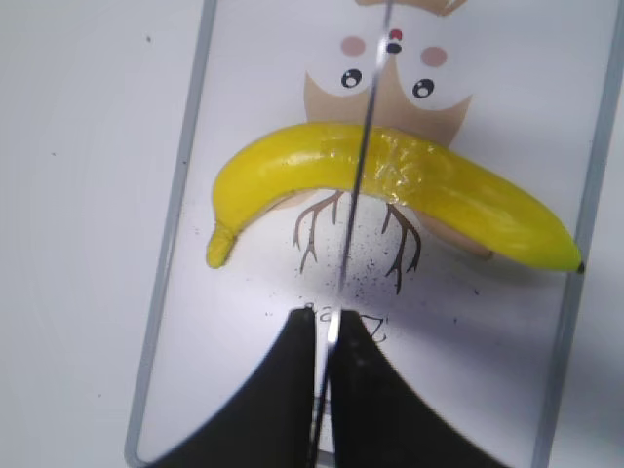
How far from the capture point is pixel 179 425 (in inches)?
10.77

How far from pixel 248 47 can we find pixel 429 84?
3.95 inches

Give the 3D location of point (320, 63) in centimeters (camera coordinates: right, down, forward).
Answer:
(0.3, -8.4, 25.8)

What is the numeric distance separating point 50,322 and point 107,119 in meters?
0.127

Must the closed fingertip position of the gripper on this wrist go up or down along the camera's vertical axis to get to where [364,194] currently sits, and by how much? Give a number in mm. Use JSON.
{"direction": "up", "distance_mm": 45}

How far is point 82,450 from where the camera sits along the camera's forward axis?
289 millimetres

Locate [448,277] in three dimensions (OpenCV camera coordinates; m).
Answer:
(0.070, 0.030, 0.249)

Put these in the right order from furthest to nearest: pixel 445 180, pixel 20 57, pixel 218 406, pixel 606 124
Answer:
pixel 20 57 > pixel 218 406 > pixel 606 124 > pixel 445 180

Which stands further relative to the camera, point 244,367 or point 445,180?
point 244,367

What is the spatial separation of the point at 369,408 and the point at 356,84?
0.677ft

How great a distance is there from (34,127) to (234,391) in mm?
197

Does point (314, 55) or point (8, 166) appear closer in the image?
point (314, 55)

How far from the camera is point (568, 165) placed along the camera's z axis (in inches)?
9.51

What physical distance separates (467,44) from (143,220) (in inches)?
8.00

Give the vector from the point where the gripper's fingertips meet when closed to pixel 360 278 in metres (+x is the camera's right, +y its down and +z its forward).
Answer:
(0.022, -0.001, 0.136)

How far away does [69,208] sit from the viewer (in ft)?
0.945

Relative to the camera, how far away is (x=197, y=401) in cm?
27.2

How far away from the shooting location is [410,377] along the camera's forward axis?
0.830 ft

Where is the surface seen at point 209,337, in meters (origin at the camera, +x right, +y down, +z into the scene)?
(-0.060, 0.066, 0.270)

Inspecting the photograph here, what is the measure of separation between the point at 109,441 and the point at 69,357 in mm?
55

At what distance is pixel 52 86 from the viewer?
0.288 meters

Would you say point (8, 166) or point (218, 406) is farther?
point (8, 166)

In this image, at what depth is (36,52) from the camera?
11.40 inches

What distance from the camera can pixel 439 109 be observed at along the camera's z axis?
9.81 inches

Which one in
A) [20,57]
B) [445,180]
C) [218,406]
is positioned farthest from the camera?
[20,57]

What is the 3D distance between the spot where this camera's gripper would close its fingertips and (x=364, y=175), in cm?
11.9

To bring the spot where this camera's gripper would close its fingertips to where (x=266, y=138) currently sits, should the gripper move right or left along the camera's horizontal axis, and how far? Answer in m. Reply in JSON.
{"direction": "left", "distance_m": 0.026}
